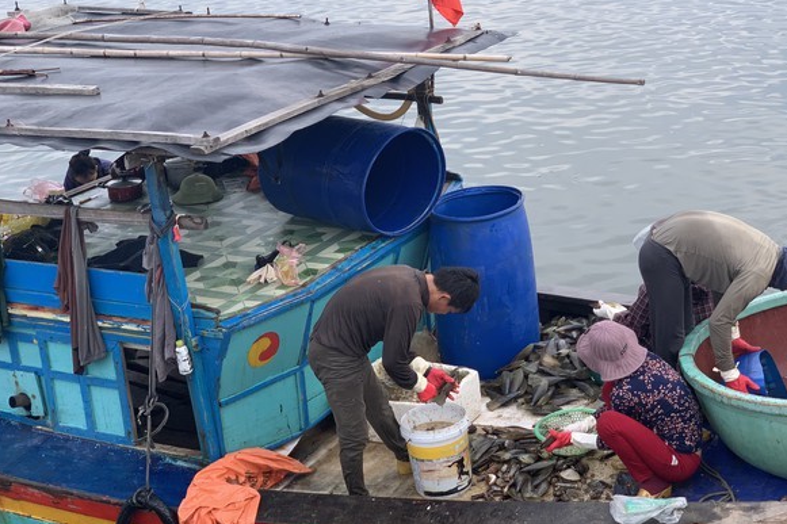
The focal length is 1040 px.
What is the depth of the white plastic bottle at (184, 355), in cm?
558.2
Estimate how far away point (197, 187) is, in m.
7.508
